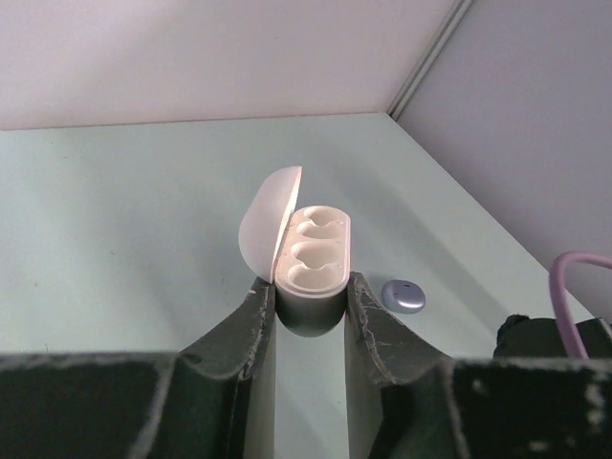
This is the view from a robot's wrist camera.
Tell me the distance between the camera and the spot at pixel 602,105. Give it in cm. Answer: 72.7
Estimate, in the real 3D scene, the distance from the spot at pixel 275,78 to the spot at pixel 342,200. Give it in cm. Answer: 24.1
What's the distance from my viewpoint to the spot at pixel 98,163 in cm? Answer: 52.4
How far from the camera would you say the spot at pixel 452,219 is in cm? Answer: 78.7
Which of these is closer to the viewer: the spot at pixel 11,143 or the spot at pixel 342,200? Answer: spot at pixel 11,143
